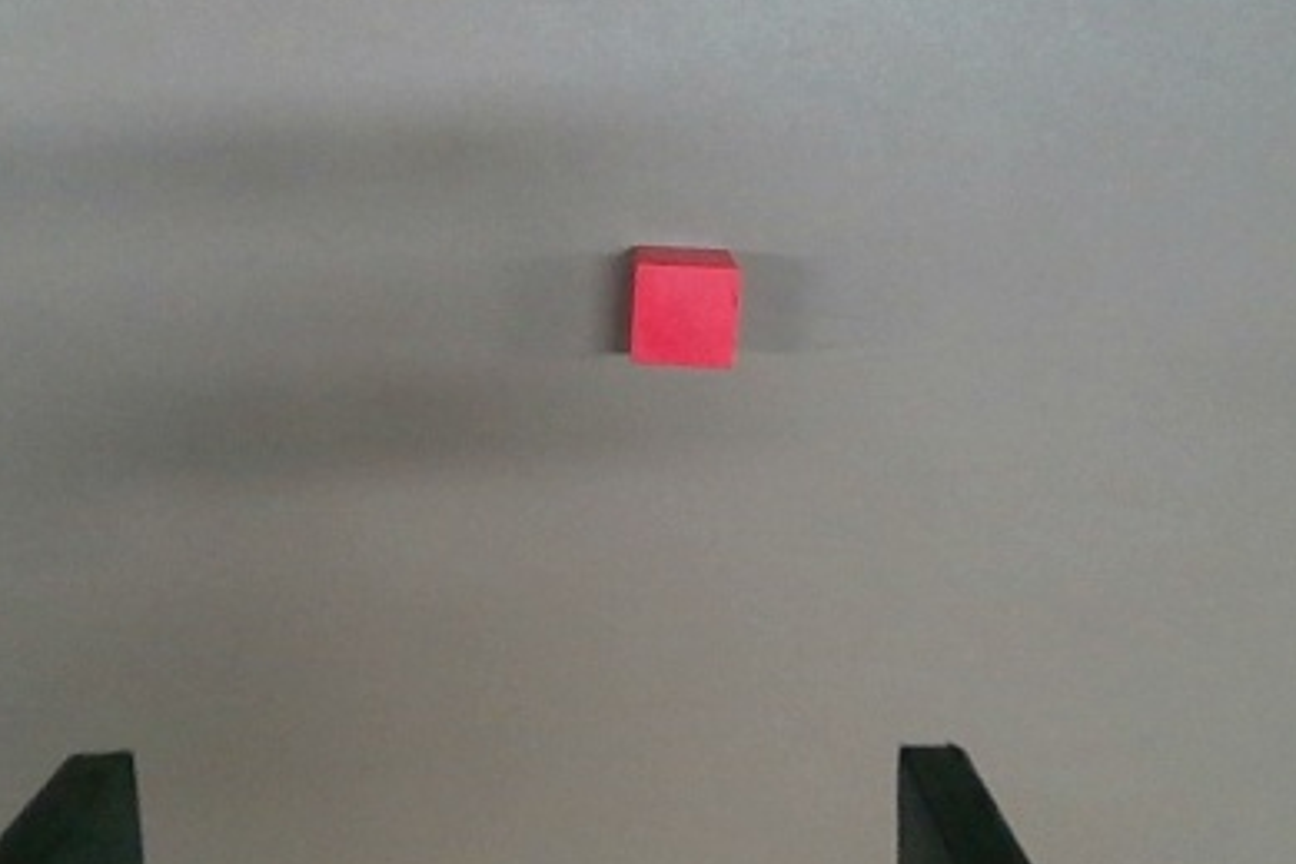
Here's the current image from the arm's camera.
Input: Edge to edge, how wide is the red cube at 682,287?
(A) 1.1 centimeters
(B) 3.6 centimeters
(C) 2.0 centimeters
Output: B
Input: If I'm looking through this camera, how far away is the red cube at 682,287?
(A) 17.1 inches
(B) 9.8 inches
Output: A
